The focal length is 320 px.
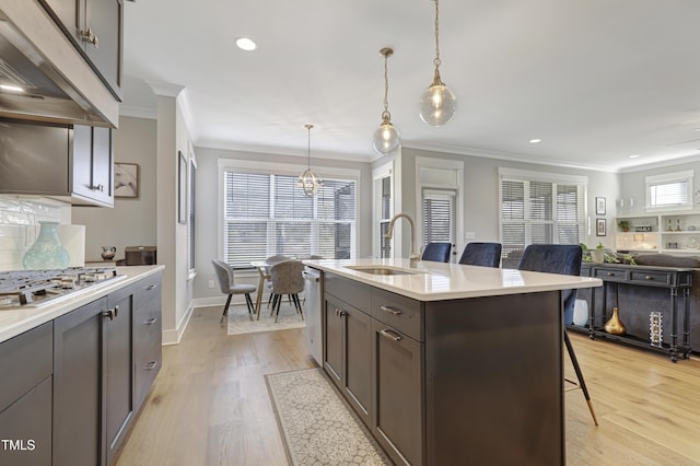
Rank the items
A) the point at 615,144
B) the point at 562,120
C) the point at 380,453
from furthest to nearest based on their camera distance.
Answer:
the point at 615,144 → the point at 562,120 → the point at 380,453

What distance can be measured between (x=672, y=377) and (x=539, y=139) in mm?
3771

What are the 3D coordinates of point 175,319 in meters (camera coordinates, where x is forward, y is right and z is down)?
(3.36, -1.86, 0.93)

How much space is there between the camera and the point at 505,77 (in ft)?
10.2

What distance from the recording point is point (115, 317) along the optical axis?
1.44m

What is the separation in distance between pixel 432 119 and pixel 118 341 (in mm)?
2248

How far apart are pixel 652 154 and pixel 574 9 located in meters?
5.75

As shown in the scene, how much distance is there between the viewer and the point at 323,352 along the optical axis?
2.49 m

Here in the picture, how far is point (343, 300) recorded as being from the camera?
79.3 inches

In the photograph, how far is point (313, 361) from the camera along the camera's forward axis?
2.86m

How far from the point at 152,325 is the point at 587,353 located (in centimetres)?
374

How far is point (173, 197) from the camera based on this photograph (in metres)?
3.35

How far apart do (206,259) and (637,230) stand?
29.4ft

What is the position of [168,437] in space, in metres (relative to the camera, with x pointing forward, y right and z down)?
(1.77, -1.02, 1.15)

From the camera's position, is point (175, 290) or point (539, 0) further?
point (175, 290)

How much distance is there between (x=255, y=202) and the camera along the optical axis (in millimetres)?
5559

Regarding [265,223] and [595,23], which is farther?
[265,223]

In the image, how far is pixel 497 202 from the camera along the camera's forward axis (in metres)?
5.96

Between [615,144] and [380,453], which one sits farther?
[615,144]

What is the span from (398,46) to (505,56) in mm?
972

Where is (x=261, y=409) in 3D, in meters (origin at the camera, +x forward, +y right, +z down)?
(2.07, -0.58, 1.16)

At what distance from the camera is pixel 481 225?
5.82m

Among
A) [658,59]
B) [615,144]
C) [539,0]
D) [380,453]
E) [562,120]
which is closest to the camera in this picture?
[380,453]
